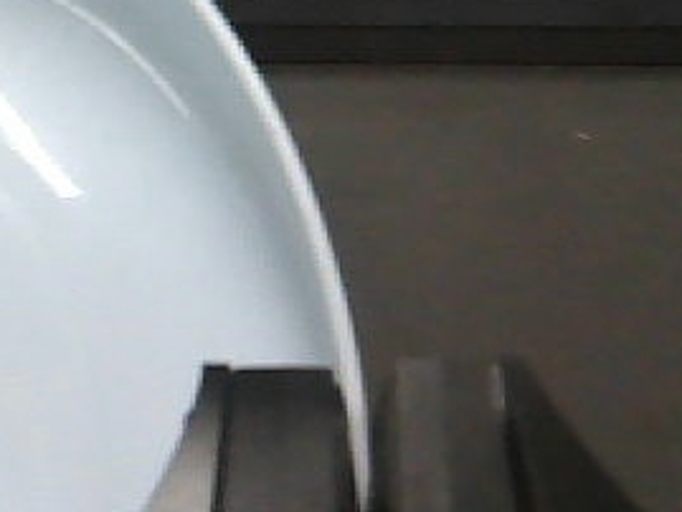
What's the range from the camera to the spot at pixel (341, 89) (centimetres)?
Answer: 117.4 centimetres
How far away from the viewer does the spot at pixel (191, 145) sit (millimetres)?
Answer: 169 millimetres
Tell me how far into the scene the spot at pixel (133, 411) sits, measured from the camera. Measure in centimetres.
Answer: 16.8 centimetres
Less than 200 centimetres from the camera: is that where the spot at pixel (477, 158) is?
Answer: yes
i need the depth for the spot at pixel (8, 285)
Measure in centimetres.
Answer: 17.5 centimetres
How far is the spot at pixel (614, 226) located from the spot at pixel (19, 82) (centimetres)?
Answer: 77.9 centimetres
